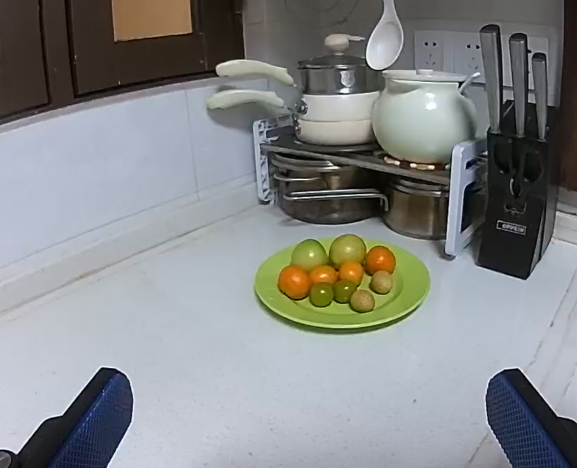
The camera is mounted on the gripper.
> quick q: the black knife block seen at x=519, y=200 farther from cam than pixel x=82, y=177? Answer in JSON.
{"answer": false}
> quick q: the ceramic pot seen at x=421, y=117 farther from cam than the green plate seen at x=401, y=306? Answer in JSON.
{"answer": true}
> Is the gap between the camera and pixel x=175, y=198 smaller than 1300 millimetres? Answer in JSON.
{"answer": true}
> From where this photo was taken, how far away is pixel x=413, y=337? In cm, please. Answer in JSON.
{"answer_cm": 45}
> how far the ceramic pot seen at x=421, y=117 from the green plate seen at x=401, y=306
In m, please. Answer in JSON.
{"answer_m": 0.26}
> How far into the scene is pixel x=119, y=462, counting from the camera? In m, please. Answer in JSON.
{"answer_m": 0.31}
